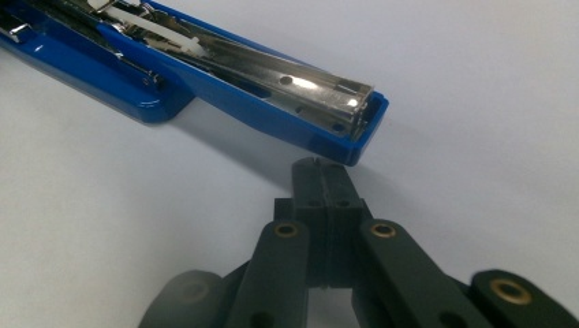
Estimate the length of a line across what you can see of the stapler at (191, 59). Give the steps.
Physical size ≈ 4.4 cm
Edge pixels: (167, 120), (206, 22)
Size in pixels = √((206 - 167)² + (120 - 22)²) = 105 px
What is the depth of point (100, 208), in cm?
11.0
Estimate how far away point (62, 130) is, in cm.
12.8
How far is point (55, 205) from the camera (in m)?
0.11
